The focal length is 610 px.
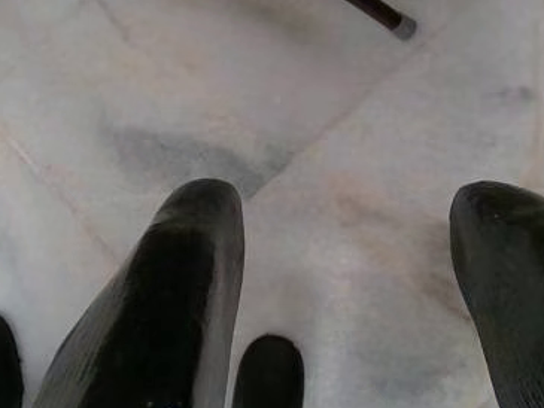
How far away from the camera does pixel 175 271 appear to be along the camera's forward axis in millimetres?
67

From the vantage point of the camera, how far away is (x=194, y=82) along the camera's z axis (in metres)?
0.701

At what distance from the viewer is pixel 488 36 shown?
2.285 feet

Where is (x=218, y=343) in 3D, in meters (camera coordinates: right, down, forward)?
(-0.006, 0.016, 0.069)

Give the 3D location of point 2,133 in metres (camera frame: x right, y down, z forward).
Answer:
(-0.324, -0.085, 0.704)

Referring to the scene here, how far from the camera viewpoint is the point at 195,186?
0.096 m

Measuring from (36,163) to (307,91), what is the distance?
330 millimetres

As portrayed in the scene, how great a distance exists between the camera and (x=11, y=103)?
2.327 feet

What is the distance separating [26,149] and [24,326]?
0.668 feet

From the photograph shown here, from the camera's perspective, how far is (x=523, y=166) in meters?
0.676

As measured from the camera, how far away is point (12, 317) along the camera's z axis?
67.2 cm

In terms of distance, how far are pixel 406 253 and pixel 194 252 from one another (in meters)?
0.617

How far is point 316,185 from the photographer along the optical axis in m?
0.680

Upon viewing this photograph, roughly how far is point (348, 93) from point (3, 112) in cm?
41.3

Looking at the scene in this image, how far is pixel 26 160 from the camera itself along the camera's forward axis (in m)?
0.698

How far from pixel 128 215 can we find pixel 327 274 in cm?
23.3

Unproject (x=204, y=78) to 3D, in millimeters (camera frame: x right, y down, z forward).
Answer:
(-81, -150, 702)

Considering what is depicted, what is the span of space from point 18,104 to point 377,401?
533 mm
